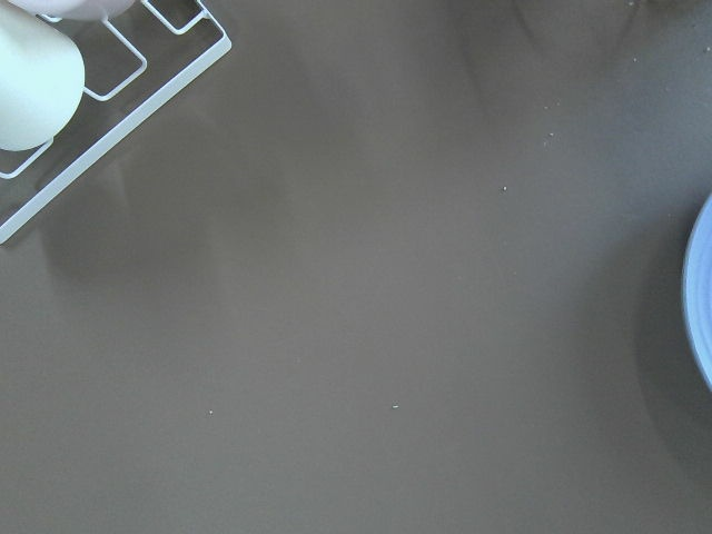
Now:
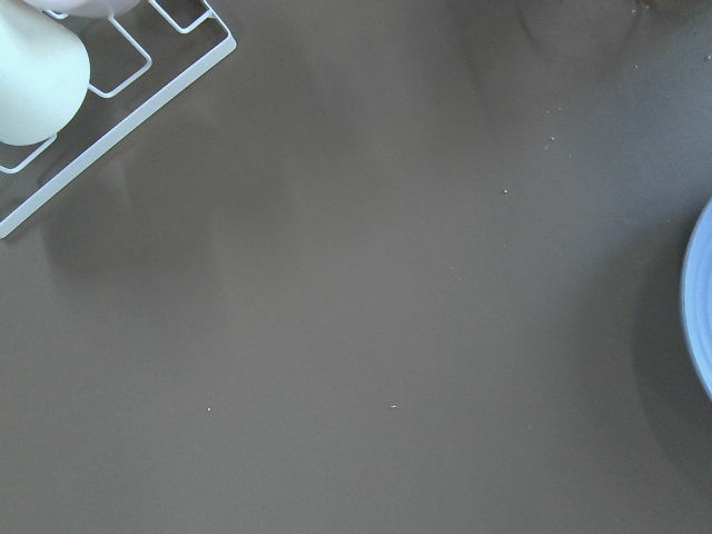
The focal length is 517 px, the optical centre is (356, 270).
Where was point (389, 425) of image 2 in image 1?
[392, 424]
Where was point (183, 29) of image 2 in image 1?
[177, 30]
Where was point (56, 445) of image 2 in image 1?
[59, 449]
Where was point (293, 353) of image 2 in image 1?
[294, 353]
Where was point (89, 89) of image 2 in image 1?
[85, 92]
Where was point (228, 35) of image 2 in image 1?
[223, 35]
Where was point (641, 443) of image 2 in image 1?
[644, 439]
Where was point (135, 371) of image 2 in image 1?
[136, 374]
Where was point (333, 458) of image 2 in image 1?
[335, 458]
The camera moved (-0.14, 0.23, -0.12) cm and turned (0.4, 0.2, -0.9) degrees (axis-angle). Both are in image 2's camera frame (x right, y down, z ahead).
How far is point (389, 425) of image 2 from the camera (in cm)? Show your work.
Same point in image 1: (392, 424)
Lens distortion: small
Without the rotation = (392, 424) rotated by (-0.4, -0.2, 0.9) degrees = (388, 428)
Shift in y = 428 - 425 = 3 px, too small to triangulate
Estimated depth ≈ 34.0 cm
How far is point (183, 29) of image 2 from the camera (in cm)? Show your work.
Same point in image 1: (177, 30)
Lens distortion: small
Without the rotation = (177, 30) rotated by (-0.4, -0.2, 0.9) degrees = (179, 31)
Shift in x = 179 - 183 = -4 px, too small to triangulate
Estimated depth ≈ 37.3 cm
